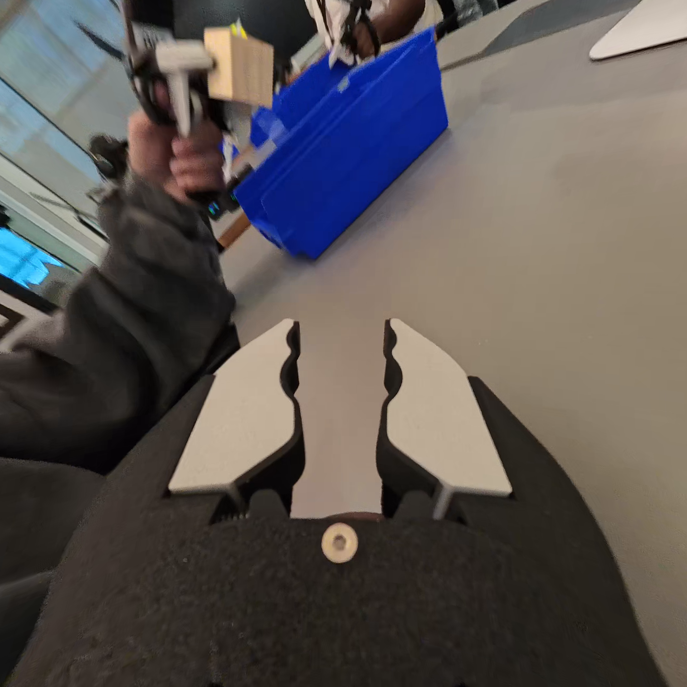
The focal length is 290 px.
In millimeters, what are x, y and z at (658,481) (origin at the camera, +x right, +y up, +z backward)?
(123, -54, -112)

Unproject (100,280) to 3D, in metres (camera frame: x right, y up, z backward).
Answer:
(-0.294, 0.076, -0.348)

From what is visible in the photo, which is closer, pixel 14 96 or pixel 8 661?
pixel 8 661

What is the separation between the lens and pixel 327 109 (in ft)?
1.60

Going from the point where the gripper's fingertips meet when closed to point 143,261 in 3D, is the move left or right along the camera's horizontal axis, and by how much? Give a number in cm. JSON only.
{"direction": "left", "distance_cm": 24.0}

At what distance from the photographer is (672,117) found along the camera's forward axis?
7.98 inches

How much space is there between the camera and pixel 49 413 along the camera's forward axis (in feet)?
1.03

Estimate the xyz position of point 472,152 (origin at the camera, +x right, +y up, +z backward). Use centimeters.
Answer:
(14.6, 21.6, -32.6)

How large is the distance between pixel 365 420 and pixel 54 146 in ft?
18.37

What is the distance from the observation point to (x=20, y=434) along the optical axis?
293 mm

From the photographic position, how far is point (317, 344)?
28.9cm

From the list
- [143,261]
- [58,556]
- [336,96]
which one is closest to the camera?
[58,556]

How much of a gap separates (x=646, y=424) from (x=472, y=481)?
0.388 ft

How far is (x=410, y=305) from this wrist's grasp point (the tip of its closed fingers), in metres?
0.12

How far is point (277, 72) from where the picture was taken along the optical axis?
116.2 cm

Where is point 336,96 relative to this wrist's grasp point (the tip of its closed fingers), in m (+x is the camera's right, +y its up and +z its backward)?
(-0.011, 0.405, -0.341)

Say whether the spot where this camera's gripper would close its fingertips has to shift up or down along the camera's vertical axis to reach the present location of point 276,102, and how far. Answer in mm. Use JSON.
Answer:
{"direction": "up", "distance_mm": 649}

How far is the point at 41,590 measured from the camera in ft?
0.63

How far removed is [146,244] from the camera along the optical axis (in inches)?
13.35

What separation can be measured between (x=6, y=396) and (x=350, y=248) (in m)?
0.41

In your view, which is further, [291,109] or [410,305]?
[291,109]

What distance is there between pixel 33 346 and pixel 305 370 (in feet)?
1.09

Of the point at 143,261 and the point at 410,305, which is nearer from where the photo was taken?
the point at 410,305

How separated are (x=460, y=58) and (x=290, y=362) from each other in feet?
2.38

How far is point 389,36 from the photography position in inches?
37.17

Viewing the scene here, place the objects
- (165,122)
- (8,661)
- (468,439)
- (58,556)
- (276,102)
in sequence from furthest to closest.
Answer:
(276,102) > (165,122) > (58,556) > (8,661) > (468,439)

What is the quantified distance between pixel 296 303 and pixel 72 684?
13.44 inches
